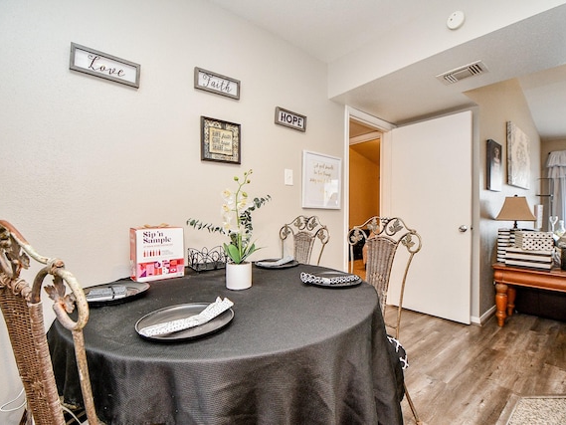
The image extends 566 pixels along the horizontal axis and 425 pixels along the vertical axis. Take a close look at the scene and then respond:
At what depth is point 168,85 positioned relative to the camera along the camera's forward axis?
1.61 meters

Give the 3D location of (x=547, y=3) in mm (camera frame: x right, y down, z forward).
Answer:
(1372, -1082, 1312)

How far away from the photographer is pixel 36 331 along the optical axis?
50cm

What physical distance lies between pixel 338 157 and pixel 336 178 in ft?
0.69

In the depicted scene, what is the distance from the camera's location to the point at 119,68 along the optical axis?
1.44 m

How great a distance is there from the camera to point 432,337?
92.5 inches

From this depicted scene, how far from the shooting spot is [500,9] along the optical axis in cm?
146

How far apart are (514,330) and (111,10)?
13.2ft

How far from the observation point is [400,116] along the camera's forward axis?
120 inches

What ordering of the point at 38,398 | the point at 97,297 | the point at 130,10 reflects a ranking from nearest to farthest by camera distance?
the point at 38,398 → the point at 97,297 → the point at 130,10

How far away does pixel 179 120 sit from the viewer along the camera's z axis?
164cm

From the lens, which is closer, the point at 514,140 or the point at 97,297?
the point at 97,297

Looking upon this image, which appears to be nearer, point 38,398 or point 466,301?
point 38,398

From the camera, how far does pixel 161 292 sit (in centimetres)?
112

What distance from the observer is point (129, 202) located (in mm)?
1476

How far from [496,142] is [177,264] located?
3571 mm

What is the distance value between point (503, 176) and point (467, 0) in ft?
7.84

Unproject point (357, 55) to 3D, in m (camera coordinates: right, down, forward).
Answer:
(0.65, -1.36, 2.25)

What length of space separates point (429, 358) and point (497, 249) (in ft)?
5.74

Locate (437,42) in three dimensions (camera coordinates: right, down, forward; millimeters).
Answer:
(1043, -1148, 1740)

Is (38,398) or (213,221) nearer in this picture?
(38,398)

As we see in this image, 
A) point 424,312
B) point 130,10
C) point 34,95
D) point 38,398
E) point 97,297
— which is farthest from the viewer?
point 424,312

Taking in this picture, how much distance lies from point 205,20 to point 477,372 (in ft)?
10.0
